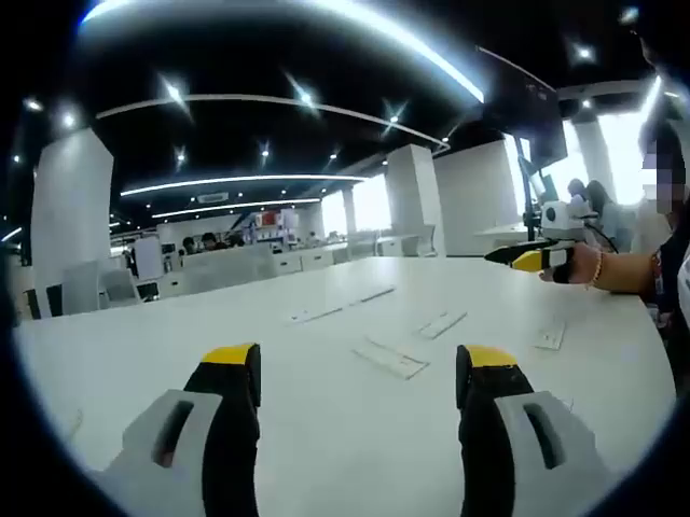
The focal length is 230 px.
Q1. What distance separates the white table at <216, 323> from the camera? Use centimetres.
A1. 47.0 centimetres

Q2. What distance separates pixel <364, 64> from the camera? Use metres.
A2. 2.008 metres

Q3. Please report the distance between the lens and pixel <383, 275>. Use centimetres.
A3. 84.3 centimetres

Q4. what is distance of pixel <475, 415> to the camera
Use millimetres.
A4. 60 millimetres

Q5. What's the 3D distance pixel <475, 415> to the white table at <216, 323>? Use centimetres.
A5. 57.6 centimetres

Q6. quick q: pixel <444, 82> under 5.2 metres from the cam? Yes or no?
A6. yes

